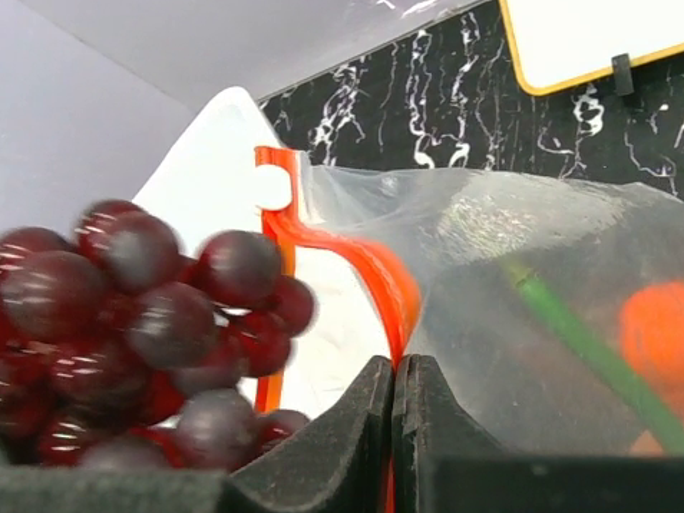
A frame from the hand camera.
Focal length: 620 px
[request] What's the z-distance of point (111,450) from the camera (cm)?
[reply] 14.0 centimetres
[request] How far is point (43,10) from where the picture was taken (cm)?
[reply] 81.5 centimetres
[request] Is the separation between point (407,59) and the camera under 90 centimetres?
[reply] yes
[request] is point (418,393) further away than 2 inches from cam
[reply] yes
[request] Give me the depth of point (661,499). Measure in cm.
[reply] 3.0 centimetres
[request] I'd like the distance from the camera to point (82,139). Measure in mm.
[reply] 829 millimetres
